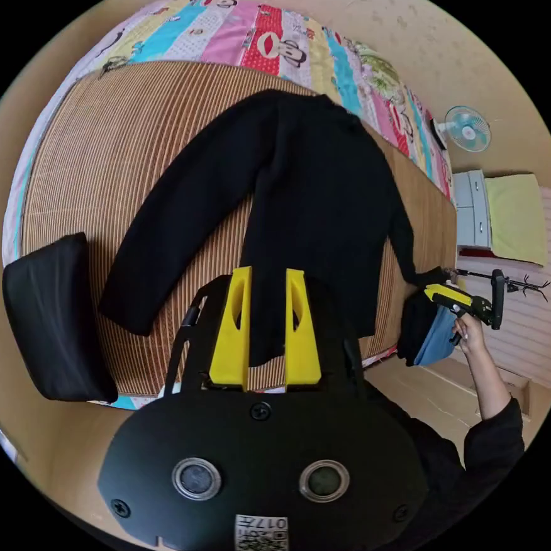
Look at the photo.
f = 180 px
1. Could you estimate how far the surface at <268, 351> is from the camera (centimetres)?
34.5
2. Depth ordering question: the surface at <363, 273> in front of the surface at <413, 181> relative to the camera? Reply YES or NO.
YES.
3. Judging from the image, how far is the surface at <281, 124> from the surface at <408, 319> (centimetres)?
73.2
